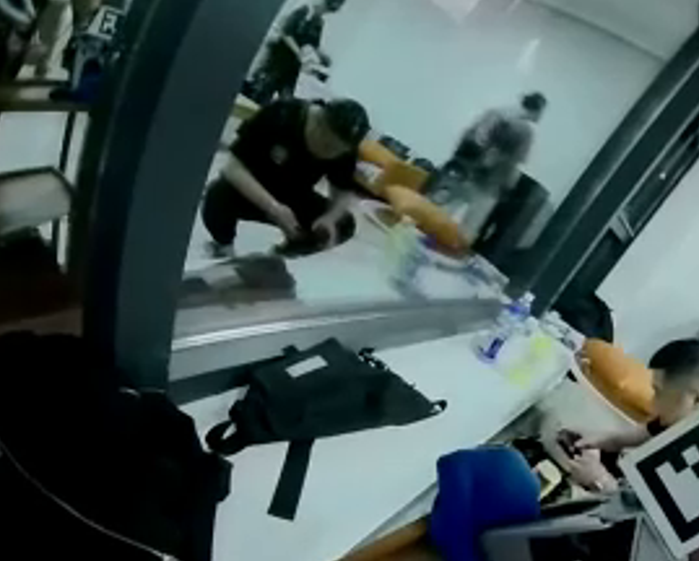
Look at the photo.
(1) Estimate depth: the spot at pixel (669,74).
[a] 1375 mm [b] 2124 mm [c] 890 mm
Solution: a
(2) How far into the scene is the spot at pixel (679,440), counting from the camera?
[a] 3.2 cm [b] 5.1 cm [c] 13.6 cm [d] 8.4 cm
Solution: c
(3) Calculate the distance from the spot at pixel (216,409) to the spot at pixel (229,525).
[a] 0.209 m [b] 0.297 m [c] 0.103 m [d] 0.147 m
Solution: a
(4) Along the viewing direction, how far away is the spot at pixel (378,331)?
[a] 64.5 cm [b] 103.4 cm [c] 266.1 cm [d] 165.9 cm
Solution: b
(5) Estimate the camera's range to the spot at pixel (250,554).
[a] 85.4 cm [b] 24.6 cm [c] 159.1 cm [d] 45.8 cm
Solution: d
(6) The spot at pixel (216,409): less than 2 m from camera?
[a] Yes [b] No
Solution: a
